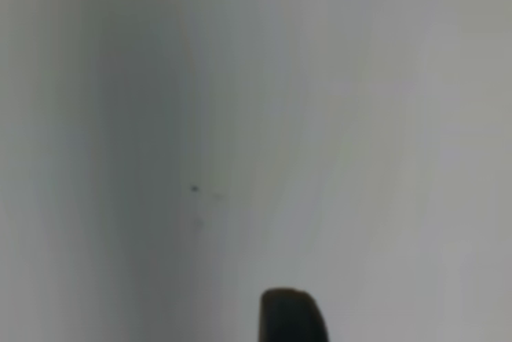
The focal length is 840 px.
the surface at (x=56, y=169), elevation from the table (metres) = 0.00
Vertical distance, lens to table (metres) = 0.50
